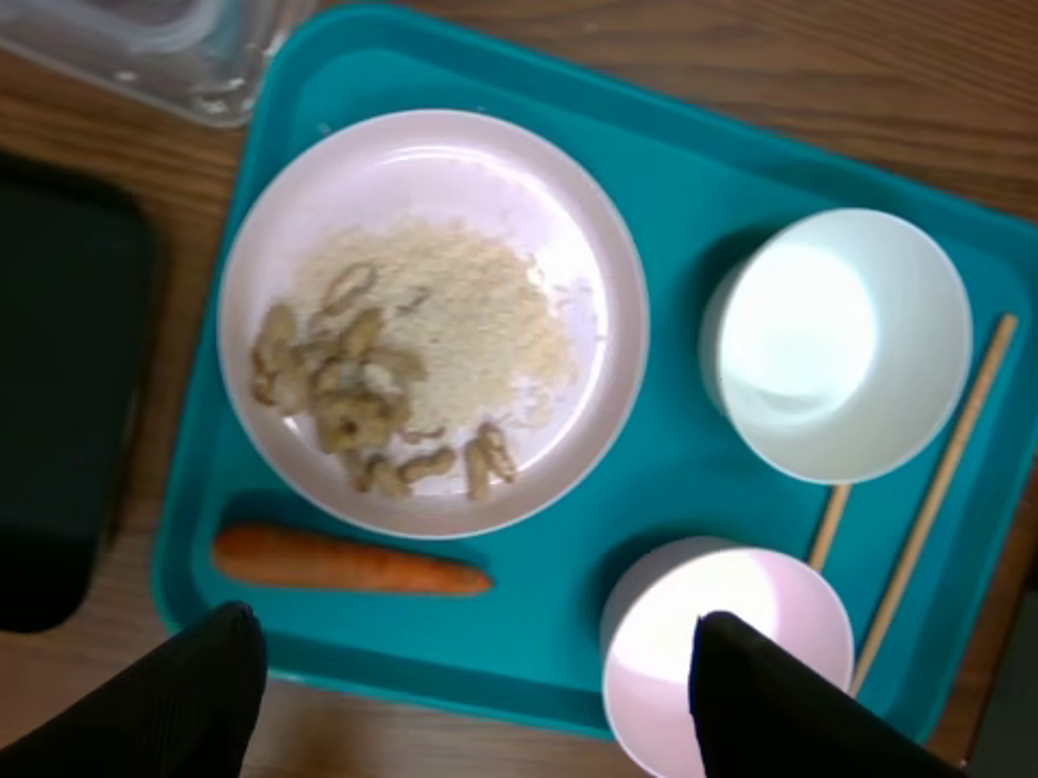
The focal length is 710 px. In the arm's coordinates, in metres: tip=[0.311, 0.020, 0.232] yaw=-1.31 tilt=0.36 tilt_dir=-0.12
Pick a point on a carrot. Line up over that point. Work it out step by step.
Carrot: at (269, 554)
Where the gripper would land: (409, 406)
Error right in the image ≈ -0.061 m
Error up in the image ≈ -0.065 m
Image right, in the arm's axes = (cos(yaw), sin(yaw)) = (cos(-1.31), sin(-1.31)) = (0.258, -0.966)
Image up, in the arm's axes = (-sin(yaw), cos(yaw)) = (0.966, 0.258)
Move = error right × image right + error up × image up = -0.061 × (0.258, -0.966) + (-0.065) × (0.966, 0.258) = (-0.079, 0.042) m
New position = tip + move = (0.311, 0.020) + (-0.079, 0.042) = (0.232, 0.062) m
Length of the move = √((-0.079)² + 0.042²) = 0.089 m
Lined up before the move (within 0.02 m)? 0.089 ≥ 0.02, so no
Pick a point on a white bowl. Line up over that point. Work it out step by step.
White bowl: at (835, 336)
Where the gripper would land: (409, 406)
Error right in the image ≈ 0.211 m
Error up in the image ≈ 0.032 m
Image right, in the arm's axes = (cos(yaw), sin(yaw)) = (cos(-1.31), sin(-1.31)) = (0.258, -0.966)
Image up, in the arm's axes = (-sin(yaw), cos(yaw)) = (0.966, 0.258)
Move = error right × image right + error up × image up = 0.211 × (0.258, -0.966) + 0.032 × (0.966, 0.258) = (0.085, -0.196) m
New position = tip + move = (0.311, 0.020) + (0.085, -0.196) = (0.396, -0.176) m
Length of the move = √(0.085² + (-0.196)²) = 0.214 m
Lined up before the move (within 0.02 m)? 0.214 ≥ 0.02, so no
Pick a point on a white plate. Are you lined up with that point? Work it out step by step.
White plate: at (431, 165)
Where the gripper would land: (409, 406)
Error right in the image ≈ 0.010 m
Error up in the image ≈ 0.105 m
Image right, in the arm's axes = (cos(yaw), sin(yaw)) = (cos(-1.31), sin(-1.31)) = (0.258, -0.966)
Image up, in the arm's axes = (-sin(yaw), cos(yaw)) = (0.966, 0.258)
Move = error right × image right + error up × image up = 0.010 × (0.258, -0.966) + 0.105 × (0.966, 0.258) = (0.104, 0.017) m
New position = tip + move = (0.311, 0.020) + (0.104, 0.017) = (0.415, 0.037) m
Length of the move = √(0.104² + 0.017²) = 0.105 m
Lined up (within 0.02 m)? 0.105 ≥ 0.02, so no
